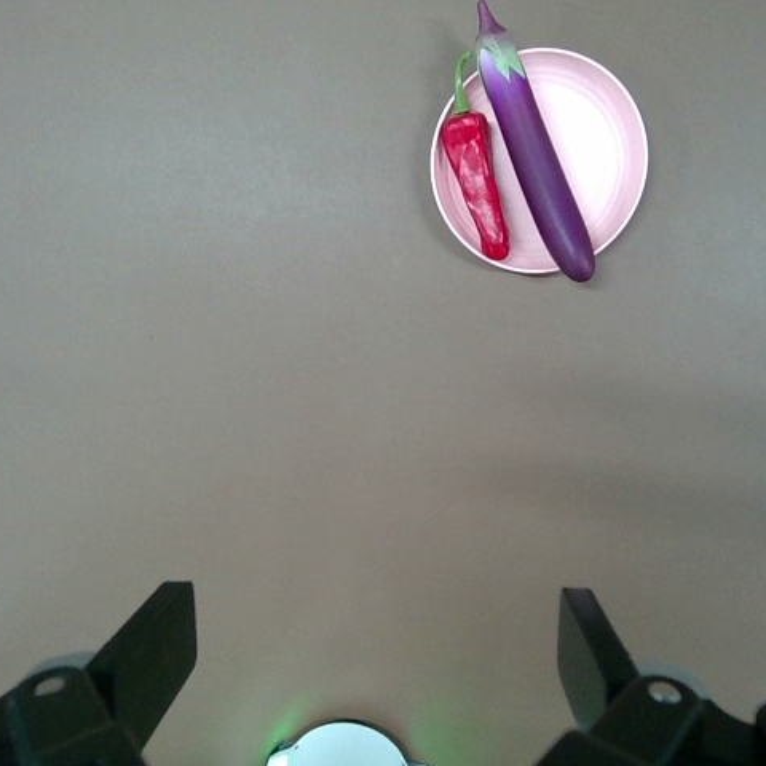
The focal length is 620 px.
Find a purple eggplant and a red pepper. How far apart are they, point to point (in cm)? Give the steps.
Purple eggplant: at (551, 203), depth ≈ 54.3 cm
Red pepper: at (466, 128), depth ≈ 55.3 cm
Gap in the image plane ≈ 10.2 cm
Depth gap = 55.3 - 54.3 = 1.0 cm
Distance = sqrt(gap in the image plane^2 + depth gap^2) = sqrt(10.2^2 + 1.0^2) = 10.2 cm
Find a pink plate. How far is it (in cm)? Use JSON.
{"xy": [591, 115], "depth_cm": 57.4}
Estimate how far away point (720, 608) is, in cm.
66.3
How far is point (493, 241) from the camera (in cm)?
57.3
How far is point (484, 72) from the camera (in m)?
0.530
